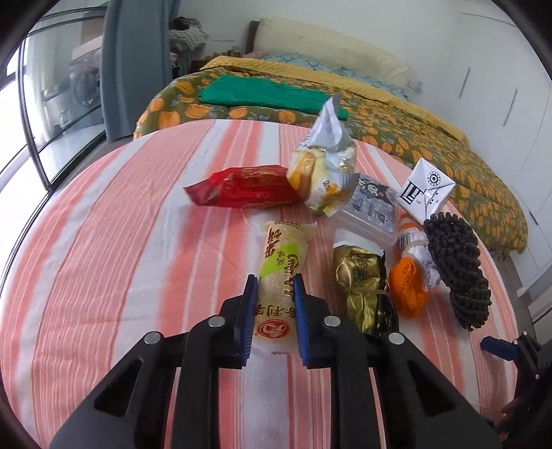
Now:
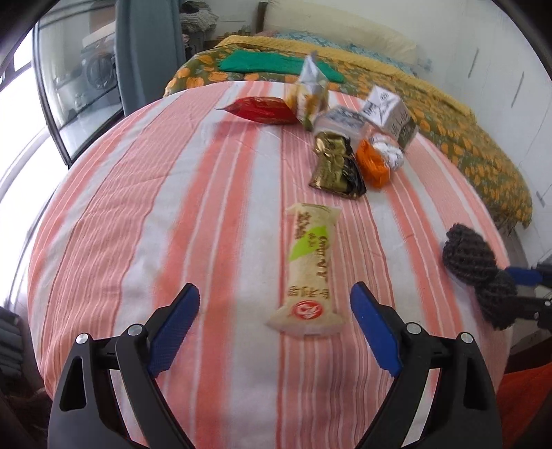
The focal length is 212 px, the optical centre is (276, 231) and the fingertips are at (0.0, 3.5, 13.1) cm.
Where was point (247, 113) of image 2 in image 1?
[229, 200]
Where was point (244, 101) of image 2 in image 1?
[226, 181]
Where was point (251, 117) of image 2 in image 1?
[236, 204]
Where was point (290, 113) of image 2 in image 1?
[294, 193]
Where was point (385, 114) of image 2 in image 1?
[432, 206]
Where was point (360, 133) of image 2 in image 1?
[394, 233]
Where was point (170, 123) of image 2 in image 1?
[124, 200]
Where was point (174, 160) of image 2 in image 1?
[126, 286]
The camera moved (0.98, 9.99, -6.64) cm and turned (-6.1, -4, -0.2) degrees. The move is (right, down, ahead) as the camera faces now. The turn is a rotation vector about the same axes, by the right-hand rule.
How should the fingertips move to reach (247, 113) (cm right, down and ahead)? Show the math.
Match in image 1: (229, 200)
Lens distortion: too large to triangulate
Depth by eye ≈ 22.1 cm
Right of the camera ≈ -3.4 cm
Down from the camera ≈ -14.0 cm
Offset = (right, down, depth) − fingertips = (-3.4, -14.0, 22.1) − (0.0, 3.5, 13.1) = (-3.4, -17.5, 9.0) cm
Would closing now pinch that exact spot? no
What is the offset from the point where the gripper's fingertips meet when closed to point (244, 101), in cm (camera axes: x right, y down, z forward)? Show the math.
Match in image 1: (226, 181)
Lens distortion: too large to triangulate
Depth by eye ≈ 21.5 cm
Right of the camera ≈ -3.7 cm
Down from the camera ≈ -15.3 cm
Offset = (right, down, depth) − fingertips = (-3.7, -15.3, 21.5) − (0.0, 3.5, 13.1) = (-3.7, -18.8, 8.4) cm
Would closing now pinch that exact spot? no
